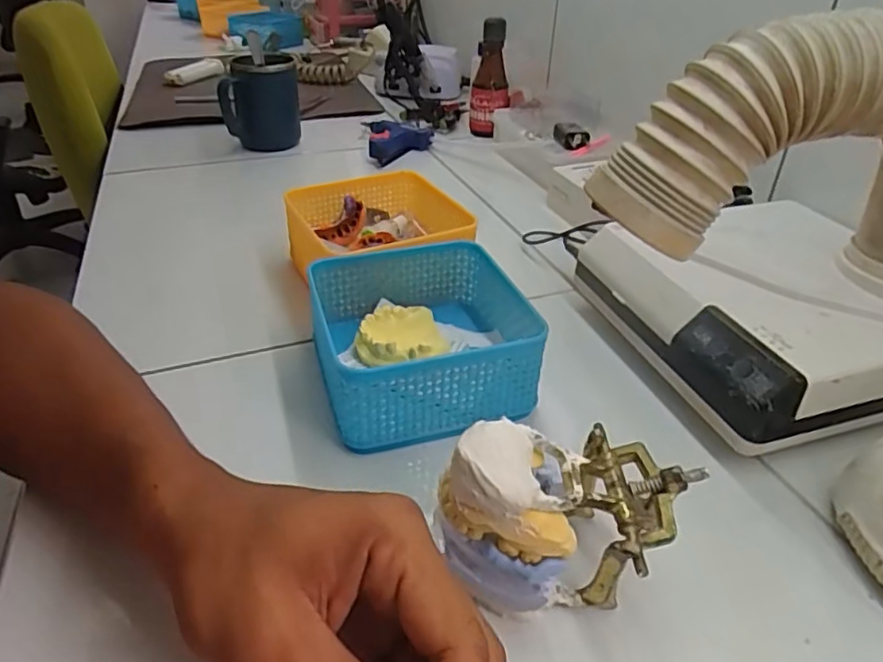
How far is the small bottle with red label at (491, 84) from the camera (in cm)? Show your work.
Edge pixels: (493, 17), (488, 138)
Real size ≈ 17.4 cm
Size in pixels = sqrt((493 - 488)^2 + (138 - 17)^2) = 121 px
Focal length ≈ 610 px
Depth = focal length * real size / size in pixels = 610 * 17.4 / 121 = 87.7 cm
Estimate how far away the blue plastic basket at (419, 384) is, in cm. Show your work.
Edge pixels: (312, 337), (547, 337)
Real size ≈ 16.2 cm
Size in pixels = 547 - 312 = 235 px
Depth = focal length * real size / size in pixels = 610 * 16.2 / 235 = 42.1 cm
